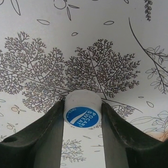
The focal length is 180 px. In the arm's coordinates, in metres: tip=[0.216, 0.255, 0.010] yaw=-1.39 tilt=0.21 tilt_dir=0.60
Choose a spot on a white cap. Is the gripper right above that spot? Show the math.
White cap: pixel (82, 113)
Spot straight below the gripper: (82, 105)
Offset right in the picture ~ 0.001 m
Offset up in the picture ~ 0.005 m (as if seen from straight overhead; perspective puts the point's pixel below the landing spot)
Picture right, in the arm's axes = (cos(yaw), sin(yaw)) = (cos(-1.39), sin(-1.39)) = (0.180, -0.984)
Picture up, in the arm's axes = (-sin(yaw), cos(yaw)) = (0.984, 0.180)
Move = offset right * picture right + offset up * picture up = 0.001 * (0.180, -0.984) + 0.005 * (0.984, 0.180) = (0.005, 0.000) m
Target = tip + move = (0.216, 0.255) + (0.005, 0.000) = (0.221, 0.255) m
Distance to move = sqrt(0.005**2 + 0.000**2) = 0.005 m
Lined up (within 0.02 m)? 0.005 < 0.02, so yes
